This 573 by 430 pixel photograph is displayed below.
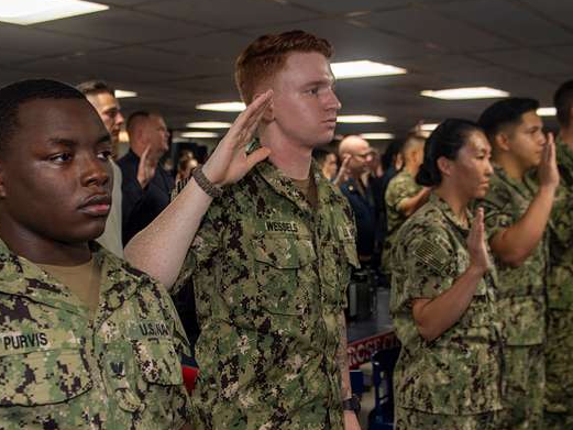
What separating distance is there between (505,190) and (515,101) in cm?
41

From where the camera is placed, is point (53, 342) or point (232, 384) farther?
point (232, 384)

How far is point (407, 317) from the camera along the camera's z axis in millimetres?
2348

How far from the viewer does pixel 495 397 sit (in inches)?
90.5

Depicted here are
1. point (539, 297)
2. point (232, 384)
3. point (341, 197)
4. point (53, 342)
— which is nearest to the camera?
point (53, 342)

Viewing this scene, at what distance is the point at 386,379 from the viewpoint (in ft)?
11.0

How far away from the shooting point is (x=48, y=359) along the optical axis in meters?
1.03

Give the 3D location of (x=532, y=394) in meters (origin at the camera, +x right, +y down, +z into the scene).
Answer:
(1.02, 0.75, 2.85)

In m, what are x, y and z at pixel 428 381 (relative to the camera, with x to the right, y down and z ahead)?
(0.47, 0.55, 2.25)

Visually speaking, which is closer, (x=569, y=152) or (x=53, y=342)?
(x=53, y=342)

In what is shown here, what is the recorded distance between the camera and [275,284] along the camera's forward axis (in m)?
1.76

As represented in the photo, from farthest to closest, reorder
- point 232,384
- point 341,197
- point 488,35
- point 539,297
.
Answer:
point 488,35
point 539,297
point 341,197
point 232,384

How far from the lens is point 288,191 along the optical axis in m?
1.83

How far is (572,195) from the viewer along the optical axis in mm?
3665

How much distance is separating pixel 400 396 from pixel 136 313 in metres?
1.39

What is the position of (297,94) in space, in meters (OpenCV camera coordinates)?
(0.03, -0.32, 1.84)

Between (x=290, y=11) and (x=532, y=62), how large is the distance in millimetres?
3011

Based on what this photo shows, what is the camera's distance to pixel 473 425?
2.24 meters

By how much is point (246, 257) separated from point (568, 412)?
257 centimetres

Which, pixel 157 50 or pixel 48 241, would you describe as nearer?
pixel 48 241

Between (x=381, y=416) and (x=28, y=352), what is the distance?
2.54 m

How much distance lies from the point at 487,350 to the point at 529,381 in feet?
2.20

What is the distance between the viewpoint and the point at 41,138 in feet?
3.61
